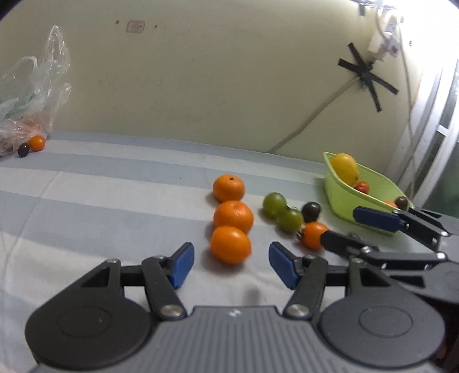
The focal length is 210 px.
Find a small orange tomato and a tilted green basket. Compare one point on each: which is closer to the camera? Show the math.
Small orange tomato: at (314, 235), depth ≈ 20.7 cm
Tilted green basket: at (341, 198), depth ≈ 26.9 cm
Depths: 20.7 < 26.9
Closer to the camera: small orange tomato
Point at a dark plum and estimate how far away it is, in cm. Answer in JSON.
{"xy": [311, 211], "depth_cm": 25.1}
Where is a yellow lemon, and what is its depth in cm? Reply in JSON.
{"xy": [345, 168], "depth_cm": 33.3}
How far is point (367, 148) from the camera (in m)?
0.51
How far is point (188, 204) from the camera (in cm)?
23.3
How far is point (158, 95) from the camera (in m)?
0.35
